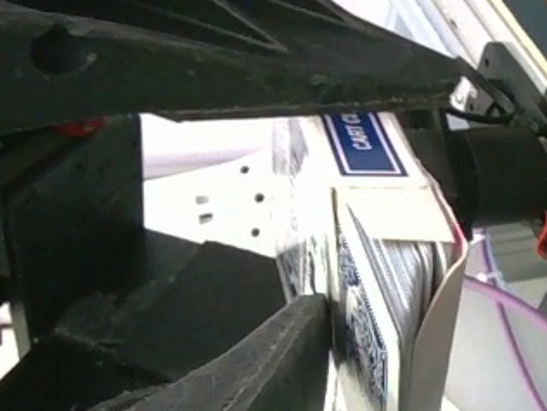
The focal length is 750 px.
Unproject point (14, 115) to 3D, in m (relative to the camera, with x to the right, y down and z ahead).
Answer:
(-0.039, -0.014, 0.128)

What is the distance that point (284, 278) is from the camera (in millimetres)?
202

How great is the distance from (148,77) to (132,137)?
0.228 feet

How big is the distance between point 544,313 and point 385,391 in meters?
0.399

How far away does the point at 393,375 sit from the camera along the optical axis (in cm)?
11.3

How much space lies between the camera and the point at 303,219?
16.2cm

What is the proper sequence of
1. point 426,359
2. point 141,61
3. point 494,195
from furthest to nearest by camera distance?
point 494,195 > point 141,61 > point 426,359

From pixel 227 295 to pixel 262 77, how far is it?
0.077 metres

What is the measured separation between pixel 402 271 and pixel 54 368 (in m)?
0.102

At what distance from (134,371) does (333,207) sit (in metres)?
0.075

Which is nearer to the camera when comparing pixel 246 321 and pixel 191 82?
pixel 191 82

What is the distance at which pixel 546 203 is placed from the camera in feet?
1.460

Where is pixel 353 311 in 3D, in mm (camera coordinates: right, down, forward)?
(14, 18, 128)

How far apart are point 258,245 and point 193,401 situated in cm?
30.9

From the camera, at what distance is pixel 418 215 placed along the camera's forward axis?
0.119 meters

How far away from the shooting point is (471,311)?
1.911 ft

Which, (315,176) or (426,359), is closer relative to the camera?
(426,359)

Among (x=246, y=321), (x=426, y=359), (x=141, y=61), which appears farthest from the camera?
(x=246, y=321)

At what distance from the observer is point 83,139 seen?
0.618ft

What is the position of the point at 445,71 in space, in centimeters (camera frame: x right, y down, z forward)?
(3.6, -2.8, 15.5)

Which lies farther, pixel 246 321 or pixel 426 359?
pixel 246 321

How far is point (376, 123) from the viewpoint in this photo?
0.146 meters

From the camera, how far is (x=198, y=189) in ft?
1.388
